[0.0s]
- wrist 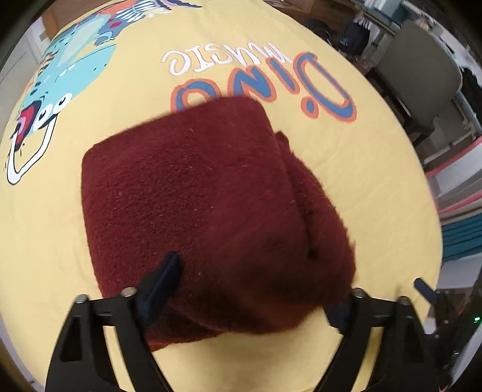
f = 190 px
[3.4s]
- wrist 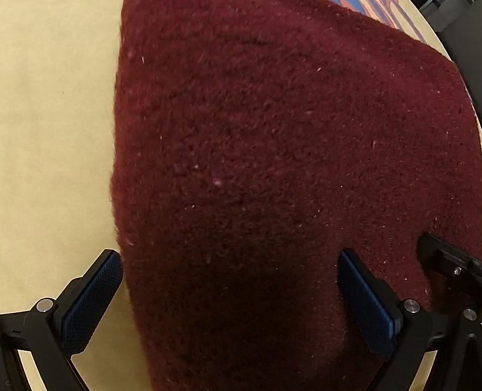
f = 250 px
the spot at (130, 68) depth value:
9.9 cm
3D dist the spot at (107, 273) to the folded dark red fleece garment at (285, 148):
9.1 cm
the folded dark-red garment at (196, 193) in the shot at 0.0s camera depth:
14.1 cm
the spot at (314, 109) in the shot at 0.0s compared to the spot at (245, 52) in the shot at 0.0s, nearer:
the spot at (314, 109) in the shot at 0.0s
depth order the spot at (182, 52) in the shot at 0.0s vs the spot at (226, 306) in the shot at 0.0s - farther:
the spot at (182, 52) in the shot at 0.0s
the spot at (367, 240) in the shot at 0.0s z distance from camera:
19.0 cm
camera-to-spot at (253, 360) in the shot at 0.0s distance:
13.7 cm
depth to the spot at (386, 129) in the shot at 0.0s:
25.9 cm
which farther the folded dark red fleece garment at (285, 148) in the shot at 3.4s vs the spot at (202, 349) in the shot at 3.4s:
the folded dark red fleece garment at (285, 148) in the shot at 3.4s
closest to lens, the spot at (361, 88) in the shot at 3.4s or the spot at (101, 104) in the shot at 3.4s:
the spot at (101, 104) in the shot at 3.4s
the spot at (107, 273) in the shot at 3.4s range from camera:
8.2 cm
